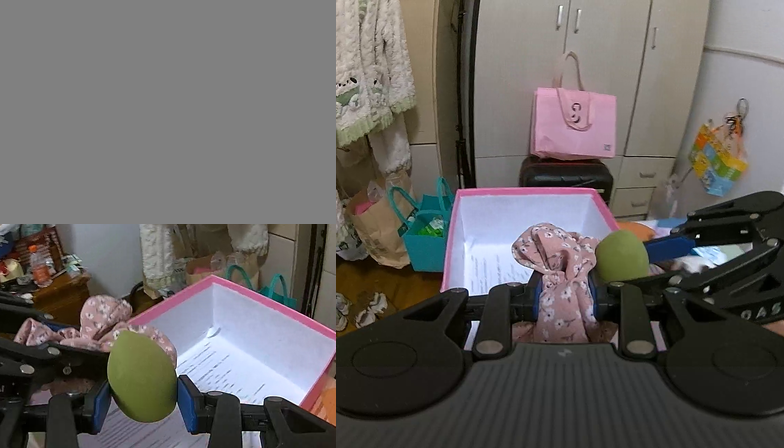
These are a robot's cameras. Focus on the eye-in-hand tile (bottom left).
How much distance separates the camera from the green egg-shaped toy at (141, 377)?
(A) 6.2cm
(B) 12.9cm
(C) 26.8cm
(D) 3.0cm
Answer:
(B)
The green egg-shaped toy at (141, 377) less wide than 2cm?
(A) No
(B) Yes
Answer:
(A)
